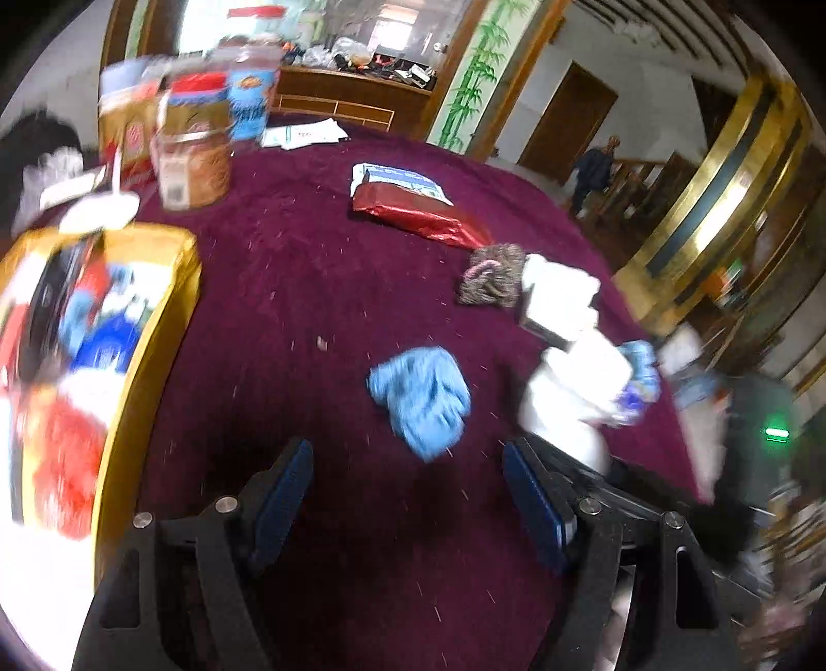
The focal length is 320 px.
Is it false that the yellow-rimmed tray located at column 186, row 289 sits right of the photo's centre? yes
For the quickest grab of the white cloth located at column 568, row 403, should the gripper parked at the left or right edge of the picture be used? right
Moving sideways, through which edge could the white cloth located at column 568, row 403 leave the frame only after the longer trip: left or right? left
